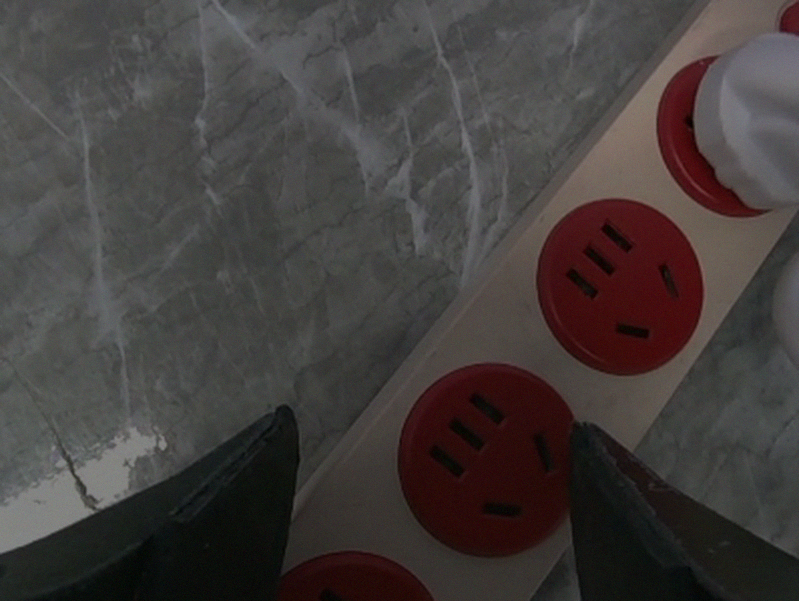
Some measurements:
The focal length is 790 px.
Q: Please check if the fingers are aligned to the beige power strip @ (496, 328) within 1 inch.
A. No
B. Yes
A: B
